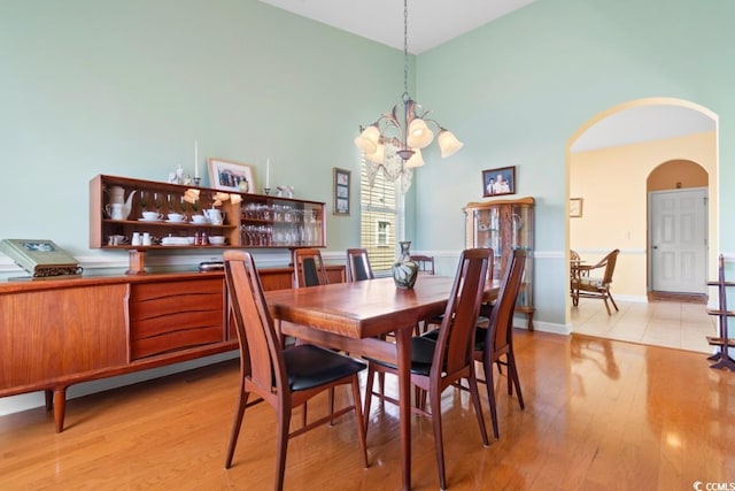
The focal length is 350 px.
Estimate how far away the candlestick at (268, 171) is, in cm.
362.5
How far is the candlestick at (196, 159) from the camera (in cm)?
309.8
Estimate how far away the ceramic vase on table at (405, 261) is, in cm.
221.7
